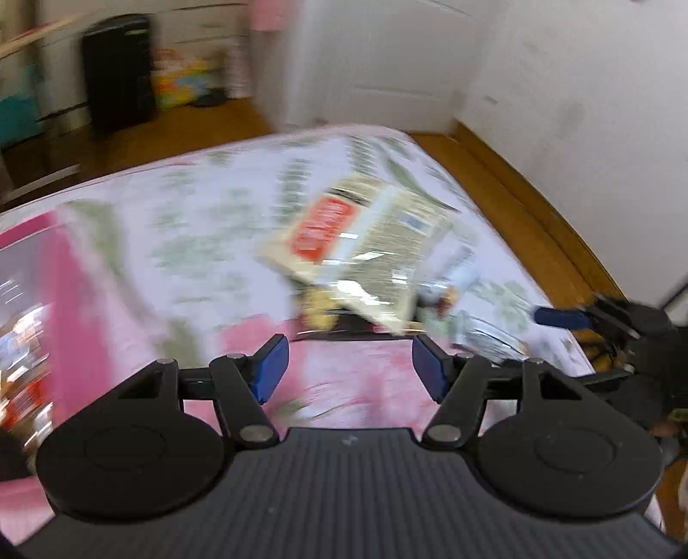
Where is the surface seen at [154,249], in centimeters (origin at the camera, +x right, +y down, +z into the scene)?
(-19.9, -1.8, 28.9)

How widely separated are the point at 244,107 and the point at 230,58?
28.1 centimetres

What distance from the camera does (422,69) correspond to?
1.25 m

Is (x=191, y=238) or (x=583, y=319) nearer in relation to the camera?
(x=583, y=319)

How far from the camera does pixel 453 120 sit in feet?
5.23

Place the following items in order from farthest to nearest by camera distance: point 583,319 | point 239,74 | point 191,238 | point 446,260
1. point 239,74
2. point 446,260
3. point 191,238
4. point 583,319

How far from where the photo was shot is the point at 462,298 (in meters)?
0.33

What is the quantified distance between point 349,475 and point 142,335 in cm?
25.9

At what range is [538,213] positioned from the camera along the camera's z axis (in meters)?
1.32

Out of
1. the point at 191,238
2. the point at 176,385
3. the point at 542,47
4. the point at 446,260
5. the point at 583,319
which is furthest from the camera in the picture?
the point at 542,47

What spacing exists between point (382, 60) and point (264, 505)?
56.33 inches

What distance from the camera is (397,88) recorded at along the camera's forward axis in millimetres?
1287

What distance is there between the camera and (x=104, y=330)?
225mm

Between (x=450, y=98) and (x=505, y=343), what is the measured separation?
5.056 feet

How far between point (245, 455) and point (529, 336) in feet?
1.16

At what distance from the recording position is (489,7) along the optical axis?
1031 mm

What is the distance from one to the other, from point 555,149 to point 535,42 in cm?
52.9

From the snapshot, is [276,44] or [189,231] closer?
[189,231]

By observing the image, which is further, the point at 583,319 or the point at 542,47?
the point at 542,47

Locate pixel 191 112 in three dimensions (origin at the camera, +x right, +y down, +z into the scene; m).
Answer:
(-0.741, -0.730, 1.273)

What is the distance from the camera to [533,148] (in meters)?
1.25

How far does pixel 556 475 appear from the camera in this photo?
0.127 feet

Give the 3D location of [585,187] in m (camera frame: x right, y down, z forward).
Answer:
(1.025, -0.339, 1.070)
